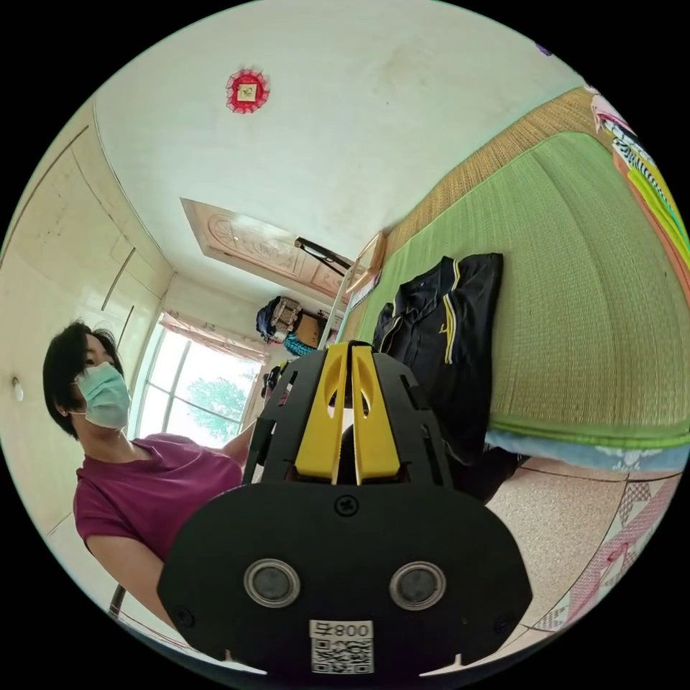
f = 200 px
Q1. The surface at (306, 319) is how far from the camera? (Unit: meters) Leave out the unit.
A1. 3.0

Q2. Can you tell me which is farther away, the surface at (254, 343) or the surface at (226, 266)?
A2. surface at (254, 343)

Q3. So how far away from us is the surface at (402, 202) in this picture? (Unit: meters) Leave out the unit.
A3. 0.9

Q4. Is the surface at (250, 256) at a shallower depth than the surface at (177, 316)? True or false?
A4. true

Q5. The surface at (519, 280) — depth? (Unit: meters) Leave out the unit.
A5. 0.3

